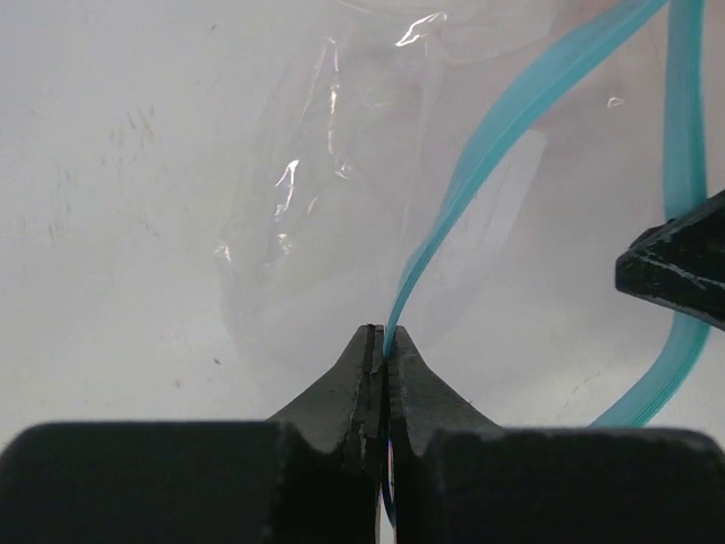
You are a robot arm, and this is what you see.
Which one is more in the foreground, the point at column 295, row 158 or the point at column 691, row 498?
point at column 691, row 498
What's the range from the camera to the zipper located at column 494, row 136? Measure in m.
0.317
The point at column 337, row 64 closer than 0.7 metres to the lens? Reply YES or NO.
YES
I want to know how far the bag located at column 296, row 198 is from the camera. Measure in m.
0.355
